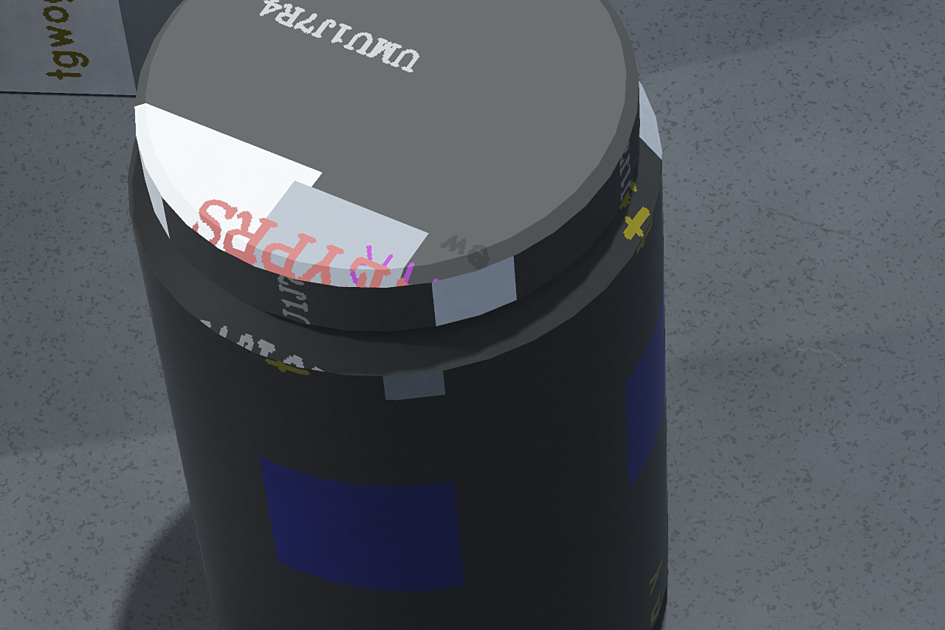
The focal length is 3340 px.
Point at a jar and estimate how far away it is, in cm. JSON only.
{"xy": [410, 310], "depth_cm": 52.4}
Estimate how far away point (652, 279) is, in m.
0.560
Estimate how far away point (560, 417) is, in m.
0.554
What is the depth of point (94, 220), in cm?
71.8
